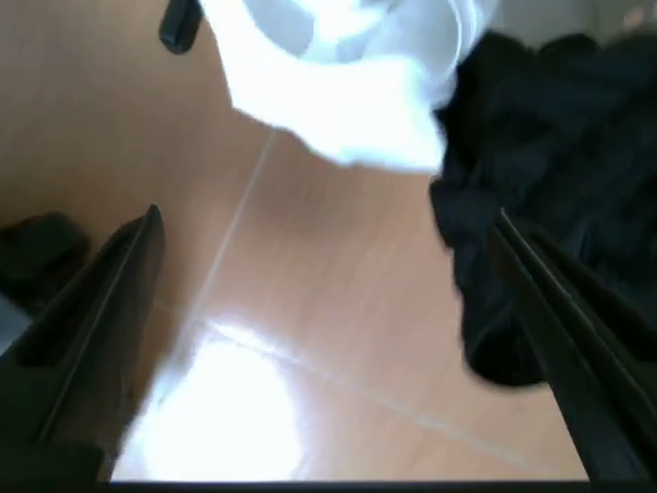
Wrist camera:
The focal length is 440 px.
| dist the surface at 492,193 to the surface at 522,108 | 0.053 m |
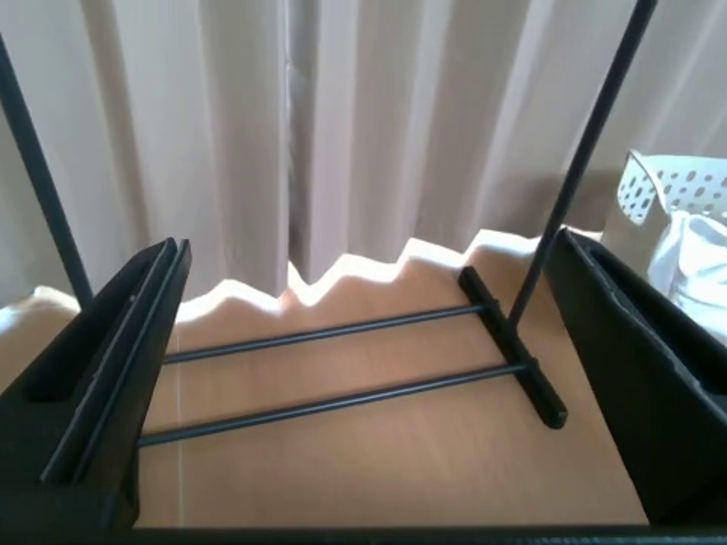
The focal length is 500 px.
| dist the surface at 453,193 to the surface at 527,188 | 0.200 m |
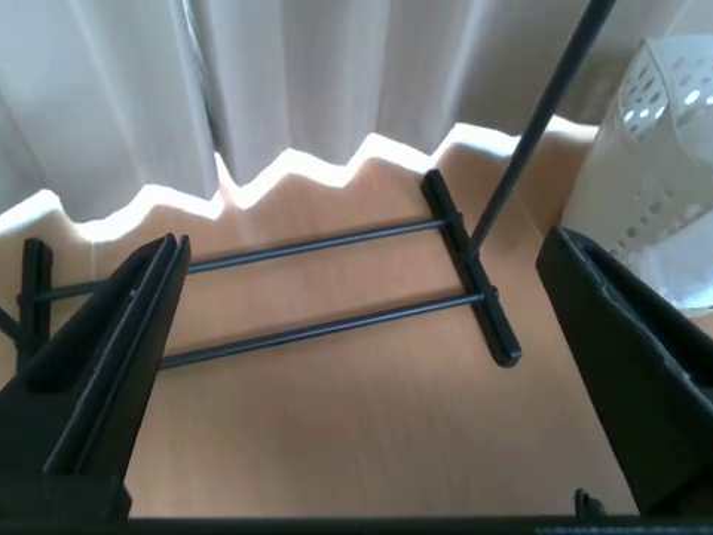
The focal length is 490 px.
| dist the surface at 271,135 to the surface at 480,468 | 0.661 m |
